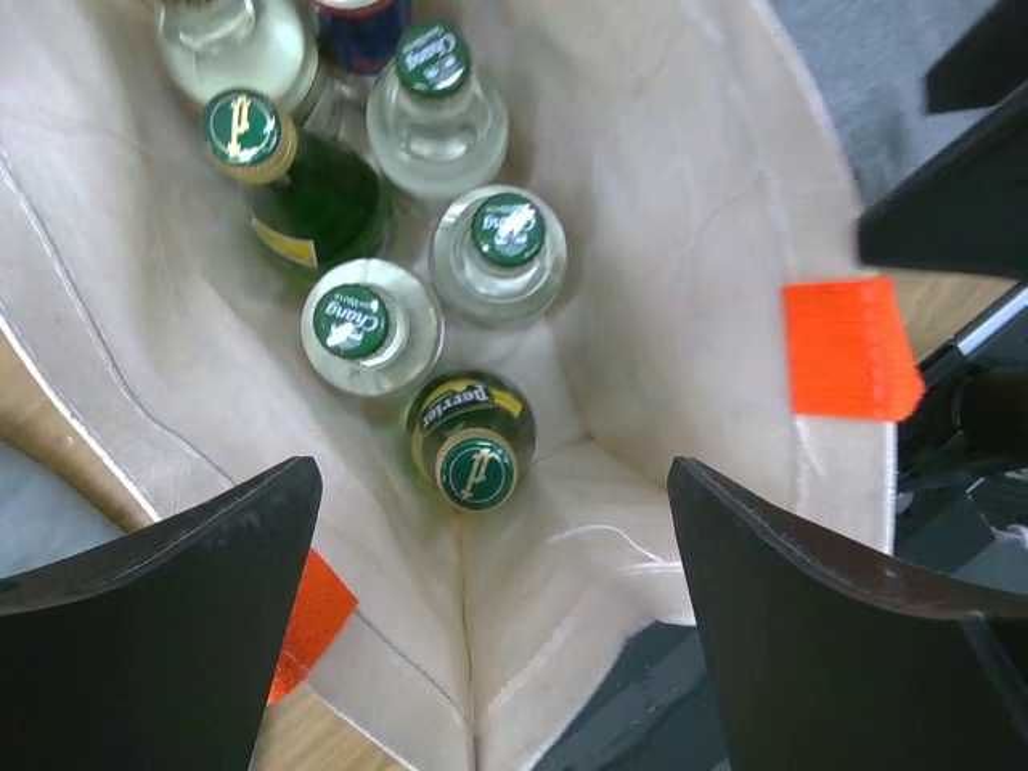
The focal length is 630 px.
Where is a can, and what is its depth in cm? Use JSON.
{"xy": [358, 31], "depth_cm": 27.4}
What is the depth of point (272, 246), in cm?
28.2
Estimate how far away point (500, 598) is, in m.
0.233
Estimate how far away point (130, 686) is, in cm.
7.8
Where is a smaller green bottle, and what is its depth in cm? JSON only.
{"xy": [318, 201], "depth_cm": 25.7}
